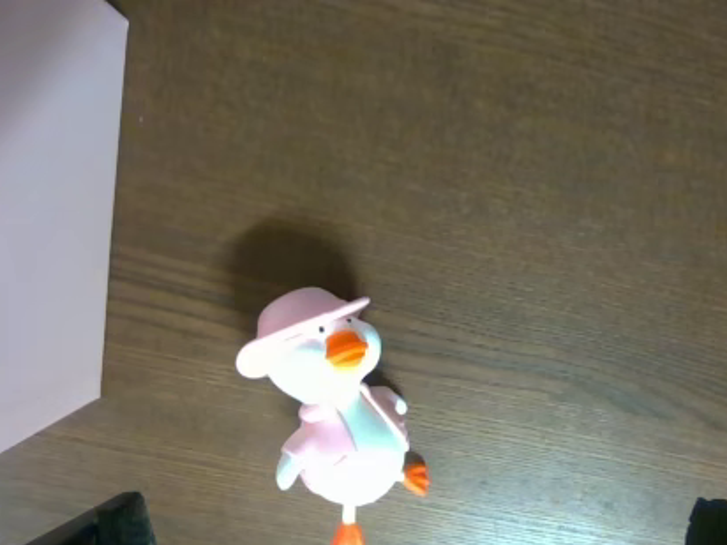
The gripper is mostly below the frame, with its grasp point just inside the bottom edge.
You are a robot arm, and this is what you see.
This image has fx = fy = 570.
<question>How far in front of the tool tip does the pink duck located at (330, 415) sit along the gripper's axis, ignoring sideways offset (mm)? Just the number.</question>
<answer>145</answer>
<question>right shift needed to reach the pink duck located at (330, 415)? (yes/no)</question>
<answer>no</answer>
